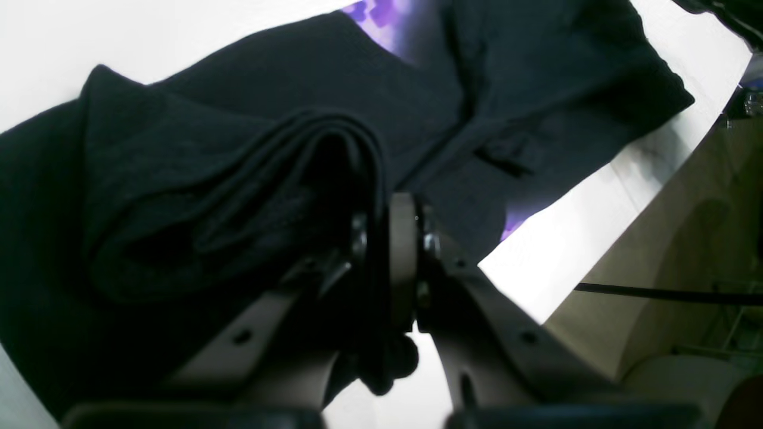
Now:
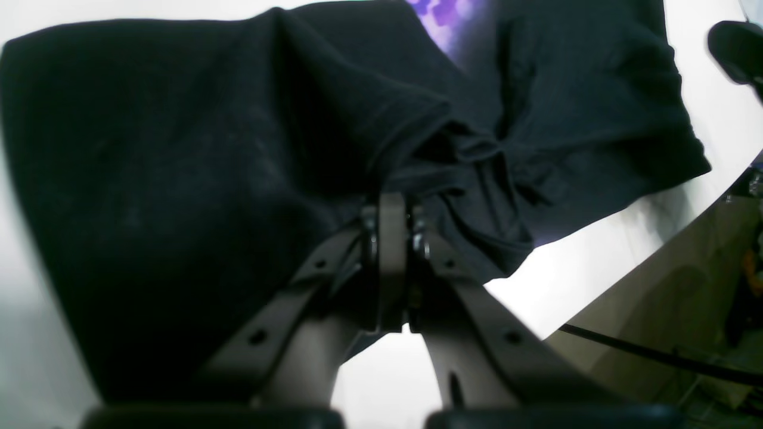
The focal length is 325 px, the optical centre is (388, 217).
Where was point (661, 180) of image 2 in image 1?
[645, 124]
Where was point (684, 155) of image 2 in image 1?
[662, 92]
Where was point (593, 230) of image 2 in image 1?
[584, 189]
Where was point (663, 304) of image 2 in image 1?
[692, 242]
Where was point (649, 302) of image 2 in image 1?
[677, 244]
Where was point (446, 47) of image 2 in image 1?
[391, 46]
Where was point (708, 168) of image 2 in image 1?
[691, 100]
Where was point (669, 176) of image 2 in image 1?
[652, 117]
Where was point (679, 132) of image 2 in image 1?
[650, 72]
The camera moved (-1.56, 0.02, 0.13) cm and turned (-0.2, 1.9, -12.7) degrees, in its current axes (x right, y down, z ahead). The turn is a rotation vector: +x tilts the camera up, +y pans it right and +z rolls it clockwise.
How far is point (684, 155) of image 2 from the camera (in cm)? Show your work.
In image 1: (662, 92)
Lens distortion: small
Corrected for the turn = (662, 92) rotated by (0.2, -1.9, 12.7) degrees = (664, 155)
Parallax in x = 664 - 684 = -20 px
Pixels from centre = 664 - 388 = 276 px
Depth = (focal length × move right - pixels from centre × move ahead) / parallax = (325 × (-1.56) - 276 × 0.13) / (-20) = (-507 - 35.88) / (-20) = -542.88 / (-20) = 27.1 cm
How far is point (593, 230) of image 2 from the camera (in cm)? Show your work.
In image 1: (584, 189)
Lens distortion: small
Corrected for the turn = (584, 189) rotated by (0.2, -1.9, 12.7) degrees = (571, 230)
Parallax in x = 571 - 593 = -22 px
Pixels from centre = 571 - 388 = 183 px
Depth = (focal length × move right - pixels from centre × move ahead) / parallax = (325 × (-1.56) - 183 × 0.13) / (-22) = (-507 - 23.79) / (-22) = -530.79 / (-22) = 24.1 cm
